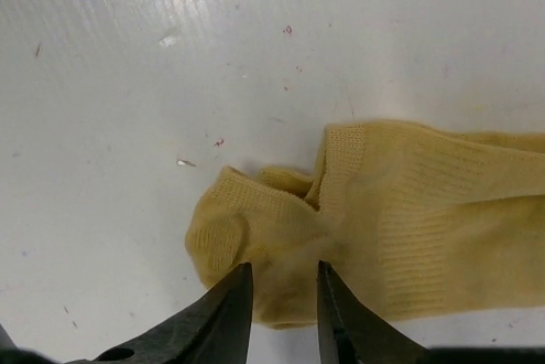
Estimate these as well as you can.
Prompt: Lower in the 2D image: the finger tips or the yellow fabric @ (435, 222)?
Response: the finger tips

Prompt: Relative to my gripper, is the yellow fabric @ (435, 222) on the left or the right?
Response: right

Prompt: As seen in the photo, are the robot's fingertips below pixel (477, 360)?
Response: no

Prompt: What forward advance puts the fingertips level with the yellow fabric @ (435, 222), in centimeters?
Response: 1.1 cm

